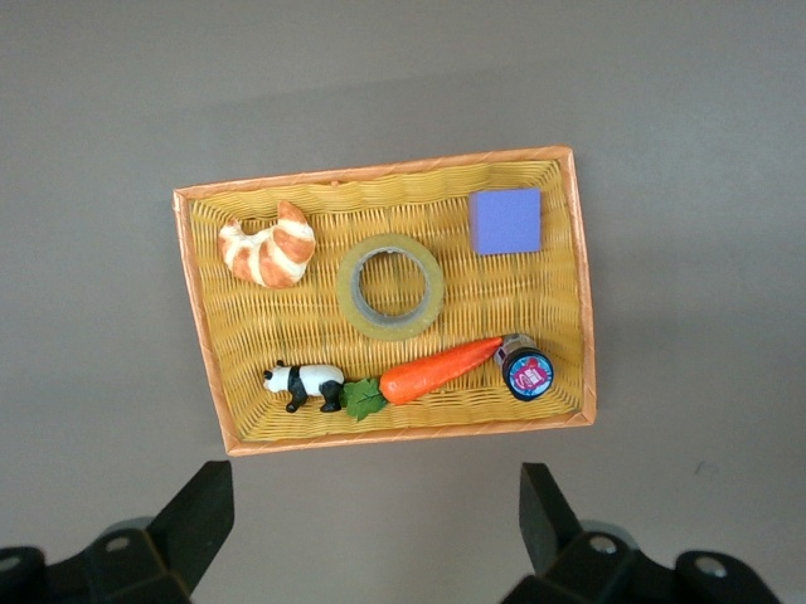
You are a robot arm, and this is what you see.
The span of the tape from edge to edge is 109 millimeters.
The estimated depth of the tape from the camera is 498 millimeters.
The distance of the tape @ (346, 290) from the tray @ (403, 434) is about 161 millimeters.
